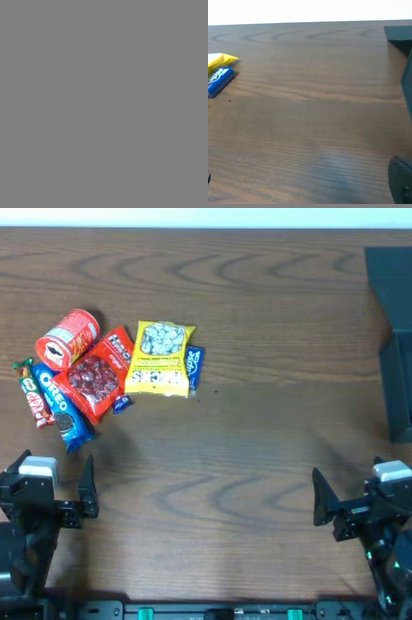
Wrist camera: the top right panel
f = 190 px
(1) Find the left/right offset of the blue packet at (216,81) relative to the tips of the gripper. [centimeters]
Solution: 15.7 centimeters to the left.
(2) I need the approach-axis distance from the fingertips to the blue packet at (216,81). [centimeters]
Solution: Still 27.9 centimeters.
